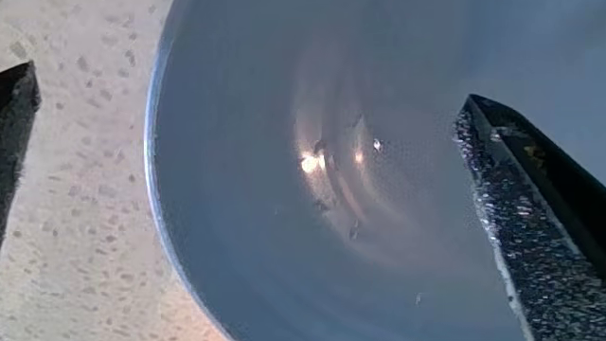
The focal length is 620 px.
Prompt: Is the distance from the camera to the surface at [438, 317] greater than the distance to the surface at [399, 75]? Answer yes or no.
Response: yes

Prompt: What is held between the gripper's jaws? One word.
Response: nothing

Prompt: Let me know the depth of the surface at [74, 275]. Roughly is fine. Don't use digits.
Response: twenty centimetres

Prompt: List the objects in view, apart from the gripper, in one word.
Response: dish

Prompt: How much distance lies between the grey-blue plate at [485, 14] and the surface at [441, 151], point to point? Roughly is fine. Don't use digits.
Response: four centimetres

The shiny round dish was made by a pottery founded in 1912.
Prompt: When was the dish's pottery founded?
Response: In 1912

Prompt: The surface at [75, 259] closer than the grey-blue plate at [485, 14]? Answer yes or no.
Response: no

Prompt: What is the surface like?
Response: It is a pale, speckled countertop.

